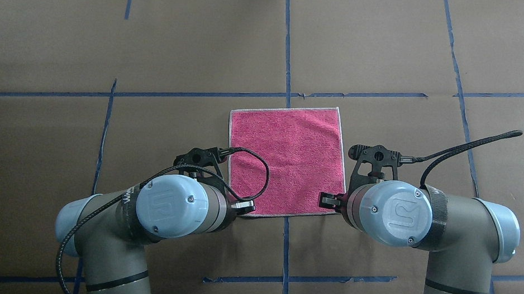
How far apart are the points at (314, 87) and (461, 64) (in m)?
0.36
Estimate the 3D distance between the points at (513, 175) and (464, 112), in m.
0.17
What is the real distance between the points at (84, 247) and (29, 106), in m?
0.56
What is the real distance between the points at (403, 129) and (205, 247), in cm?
48.9
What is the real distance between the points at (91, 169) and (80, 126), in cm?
10.6
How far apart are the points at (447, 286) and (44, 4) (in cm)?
109.1
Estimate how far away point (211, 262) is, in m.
0.77
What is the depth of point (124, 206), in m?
0.49
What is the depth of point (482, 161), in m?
0.85
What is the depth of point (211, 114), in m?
0.88
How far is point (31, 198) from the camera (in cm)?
80.2
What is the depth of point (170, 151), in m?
0.85
